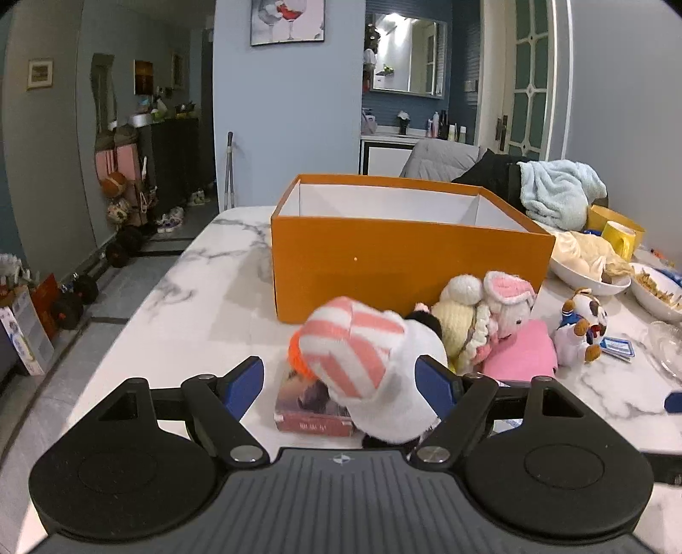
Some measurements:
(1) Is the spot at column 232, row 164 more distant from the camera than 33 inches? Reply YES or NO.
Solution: YES
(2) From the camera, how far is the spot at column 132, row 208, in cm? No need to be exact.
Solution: The spot at column 132, row 208 sits about 205 centimetres away.
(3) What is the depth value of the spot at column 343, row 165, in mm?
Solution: Roughly 1683 millimetres.
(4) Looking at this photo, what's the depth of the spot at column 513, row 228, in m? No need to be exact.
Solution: 0.33 metres.
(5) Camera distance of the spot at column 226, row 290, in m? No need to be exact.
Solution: Depth: 0.35 metres.
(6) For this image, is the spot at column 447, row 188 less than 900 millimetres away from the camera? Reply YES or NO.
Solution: YES
